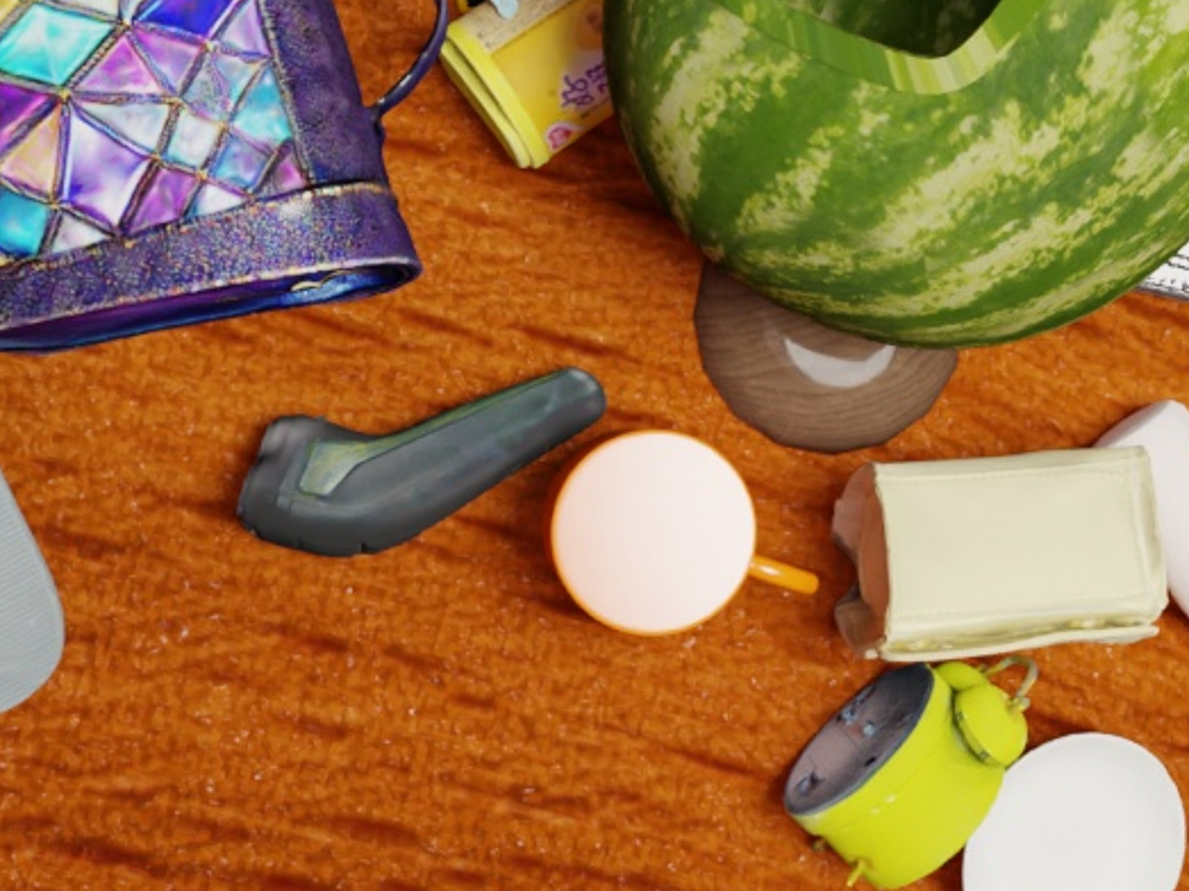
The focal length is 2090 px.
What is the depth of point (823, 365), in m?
0.863
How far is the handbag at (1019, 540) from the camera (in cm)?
84.3
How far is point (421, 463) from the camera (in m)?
0.811
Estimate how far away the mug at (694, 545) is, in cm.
82.9
